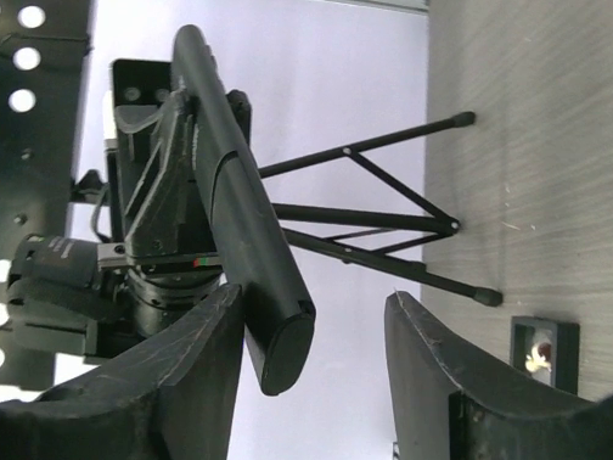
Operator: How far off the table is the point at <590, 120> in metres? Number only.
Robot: 0.000
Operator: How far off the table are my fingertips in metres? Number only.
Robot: 0.244
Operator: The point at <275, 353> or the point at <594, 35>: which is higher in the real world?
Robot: point at <275, 353>
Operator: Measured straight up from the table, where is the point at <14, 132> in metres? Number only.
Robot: 0.492
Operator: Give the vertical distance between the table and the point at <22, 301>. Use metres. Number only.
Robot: 0.389
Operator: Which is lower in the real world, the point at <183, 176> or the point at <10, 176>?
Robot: point at <183, 176>
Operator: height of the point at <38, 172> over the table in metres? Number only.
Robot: 0.466
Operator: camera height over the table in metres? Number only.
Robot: 0.267
